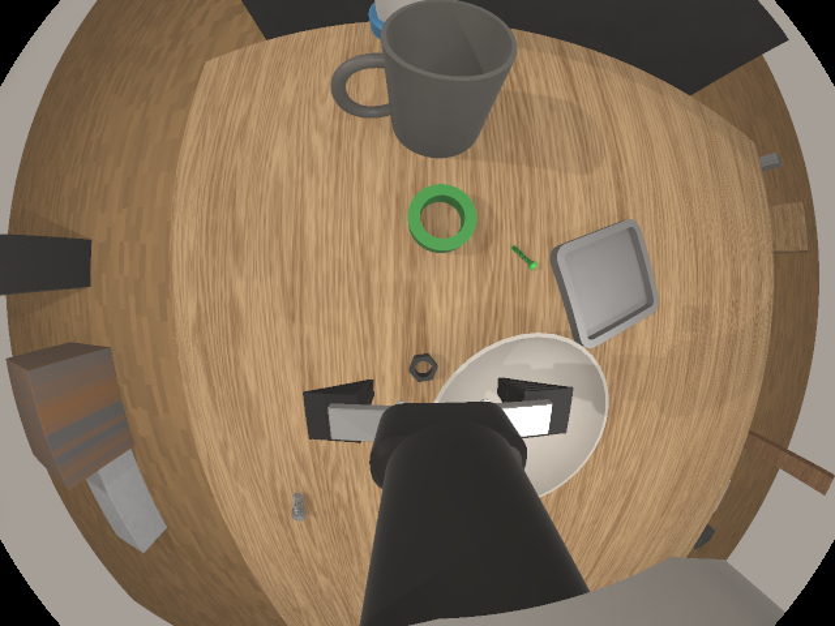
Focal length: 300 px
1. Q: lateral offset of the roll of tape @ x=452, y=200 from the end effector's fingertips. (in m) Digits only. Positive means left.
-0.014
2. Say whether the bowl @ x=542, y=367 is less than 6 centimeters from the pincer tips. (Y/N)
N.
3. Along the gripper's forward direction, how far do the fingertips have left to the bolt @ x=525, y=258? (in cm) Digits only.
6.3
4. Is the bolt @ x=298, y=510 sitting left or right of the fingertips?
left
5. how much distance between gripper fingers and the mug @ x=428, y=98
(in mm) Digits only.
162
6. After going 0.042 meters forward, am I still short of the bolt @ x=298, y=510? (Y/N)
Y.
